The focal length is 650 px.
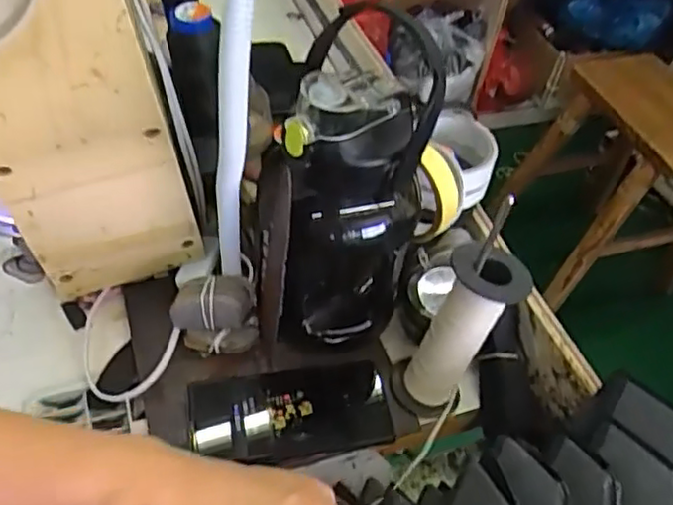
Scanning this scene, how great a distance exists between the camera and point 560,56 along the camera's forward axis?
6.836ft

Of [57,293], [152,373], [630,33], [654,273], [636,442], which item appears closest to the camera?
[636,442]

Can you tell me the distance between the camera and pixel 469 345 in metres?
0.492

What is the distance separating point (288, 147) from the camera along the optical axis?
423 mm

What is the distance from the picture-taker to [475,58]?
6.336 feet

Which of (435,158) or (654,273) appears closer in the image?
(435,158)

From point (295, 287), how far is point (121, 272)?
0.152 metres

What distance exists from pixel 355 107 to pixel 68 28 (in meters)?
0.175

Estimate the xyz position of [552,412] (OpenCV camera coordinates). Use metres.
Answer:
(0.177, 0.131, 0.541)

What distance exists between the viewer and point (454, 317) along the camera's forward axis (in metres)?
0.483

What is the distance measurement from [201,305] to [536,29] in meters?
1.979

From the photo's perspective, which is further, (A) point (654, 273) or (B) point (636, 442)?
(A) point (654, 273)

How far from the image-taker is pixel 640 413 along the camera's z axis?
44.9 centimetres

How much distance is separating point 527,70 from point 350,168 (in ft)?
6.150

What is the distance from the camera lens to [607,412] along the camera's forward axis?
0.462 m

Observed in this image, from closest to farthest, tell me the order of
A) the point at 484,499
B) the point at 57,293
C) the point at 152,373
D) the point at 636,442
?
1. the point at 484,499
2. the point at 636,442
3. the point at 152,373
4. the point at 57,293

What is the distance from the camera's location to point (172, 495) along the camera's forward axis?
30.4cm

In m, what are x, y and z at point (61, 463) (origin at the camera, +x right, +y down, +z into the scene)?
(-0.123, 0.095, 0.292)

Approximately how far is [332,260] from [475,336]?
0.133 meters

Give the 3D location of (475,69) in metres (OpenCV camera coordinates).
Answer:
(0.420, -0.554, 1.986)

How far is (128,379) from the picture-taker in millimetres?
531

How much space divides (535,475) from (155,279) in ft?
1.182
